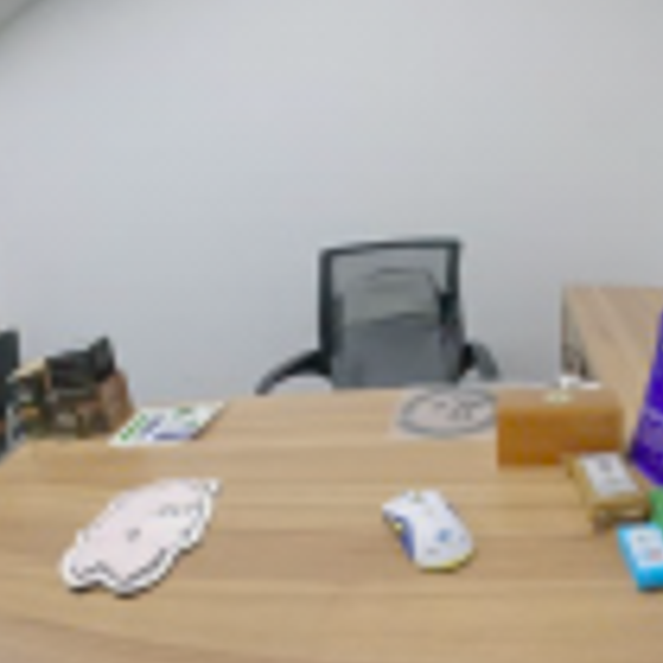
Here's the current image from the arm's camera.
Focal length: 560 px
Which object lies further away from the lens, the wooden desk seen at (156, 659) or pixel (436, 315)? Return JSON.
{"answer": "pixel (436, 315)"}
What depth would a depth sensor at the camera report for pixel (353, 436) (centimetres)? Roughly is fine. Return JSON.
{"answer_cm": 79}
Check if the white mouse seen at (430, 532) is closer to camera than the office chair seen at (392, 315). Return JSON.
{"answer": true}
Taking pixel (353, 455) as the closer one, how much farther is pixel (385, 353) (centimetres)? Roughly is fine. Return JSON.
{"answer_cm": 73}
